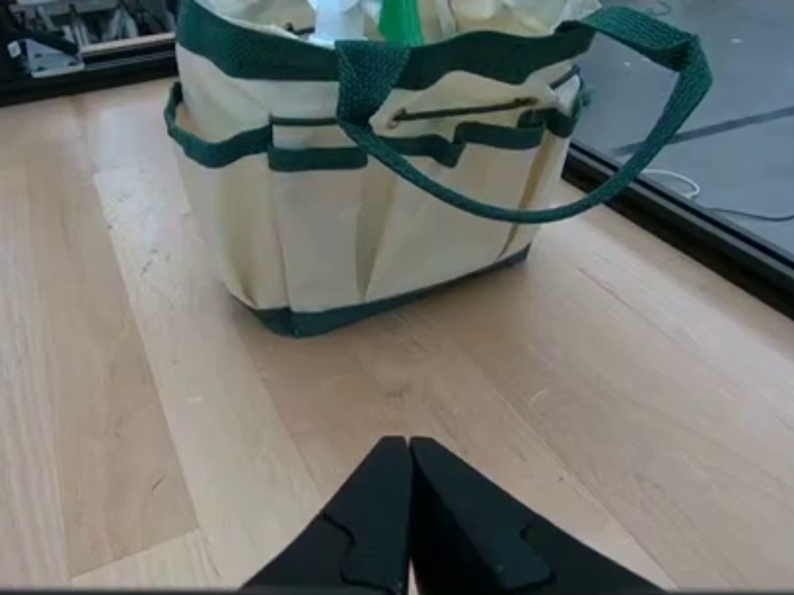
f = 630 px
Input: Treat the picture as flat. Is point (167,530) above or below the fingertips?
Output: Below.
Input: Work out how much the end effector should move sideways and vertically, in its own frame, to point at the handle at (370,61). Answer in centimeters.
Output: Left 0.1 cm, up 7.4 cm.
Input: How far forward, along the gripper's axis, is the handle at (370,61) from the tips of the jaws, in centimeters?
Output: 13.6 cm.
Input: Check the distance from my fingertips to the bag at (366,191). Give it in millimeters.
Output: 181 mm.
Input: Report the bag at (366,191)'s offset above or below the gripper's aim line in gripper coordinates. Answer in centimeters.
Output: Up 2.6 cm.
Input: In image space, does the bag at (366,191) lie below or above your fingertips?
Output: Above.
